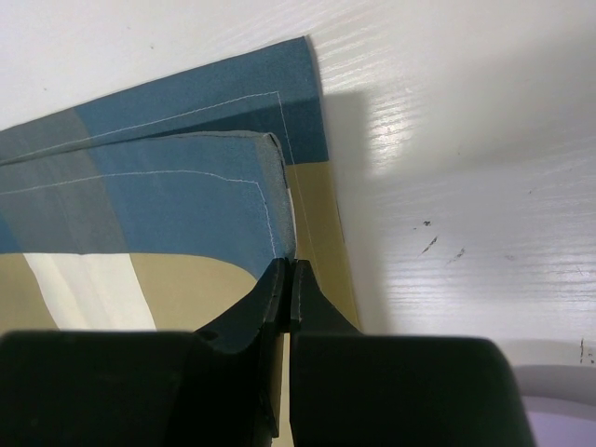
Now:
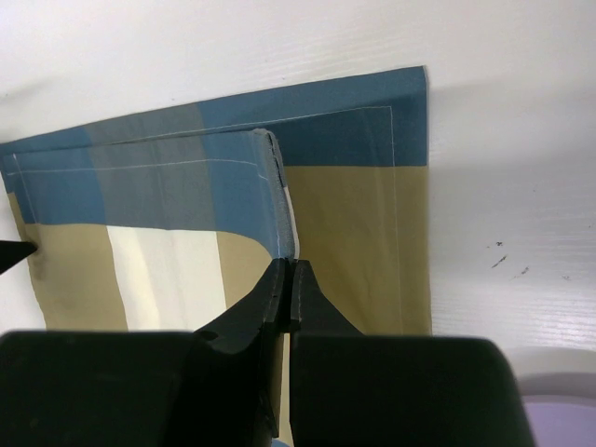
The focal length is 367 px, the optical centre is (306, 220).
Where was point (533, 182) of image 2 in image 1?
[452, 145]
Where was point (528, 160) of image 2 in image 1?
[442, 118]
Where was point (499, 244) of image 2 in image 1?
[427, 224]
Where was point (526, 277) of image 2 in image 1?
[463, 260]
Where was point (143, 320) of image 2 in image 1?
hidden
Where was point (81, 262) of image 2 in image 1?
[9, 289]
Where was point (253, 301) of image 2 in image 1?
on the gripper
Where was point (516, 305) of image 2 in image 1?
[456, 295]
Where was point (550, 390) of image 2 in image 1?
hidden
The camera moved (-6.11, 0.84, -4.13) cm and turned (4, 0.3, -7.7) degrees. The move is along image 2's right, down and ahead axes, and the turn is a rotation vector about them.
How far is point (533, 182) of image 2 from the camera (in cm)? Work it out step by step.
In image 1: (452, 145)
Lens distortion: small
Without the rotation = (452, 145) rotated by (-4, -0.3, 7.7) degrees = (455, 191)
Shift in x = 455 - 533 = -78 px
Pixels from centre = 455 - 306 = 149 px
Depth = (focal length * move right - pixels from centre * move ahead) / shift = (367 * (-6.11) - 149 * (-4.13)) / (-78) = (-2242.37 - (-615.37)) / (-78) = -1627 / (-78) = 20.9 cm
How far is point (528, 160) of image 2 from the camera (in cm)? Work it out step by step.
In image 1: (442, 118)
Lens distortion: small
Without the rotation = (442, 118) rotated by (-4, -0.3, 7.7) degrees = (448, 164)
Shift in x = 448 - 528 = -80 px
Pixels from centre = 448 - 306 = 142 px
Depth = (focal length * move right - pixels from centre * move ahead) / shift = (367 * (-6.11) - 142 * (-4.13)) / (-80) = (-2242.37 - (-586.46)) / (-80) = -1655.91 / (-80) = 20.7 cm
